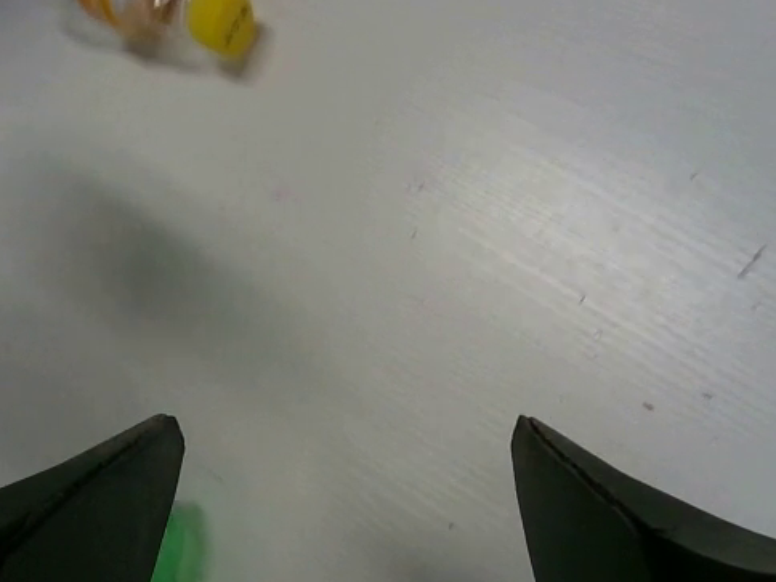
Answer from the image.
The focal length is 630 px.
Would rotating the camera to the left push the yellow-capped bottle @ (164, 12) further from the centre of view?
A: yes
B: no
B
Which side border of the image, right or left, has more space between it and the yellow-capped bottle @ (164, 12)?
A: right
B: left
A
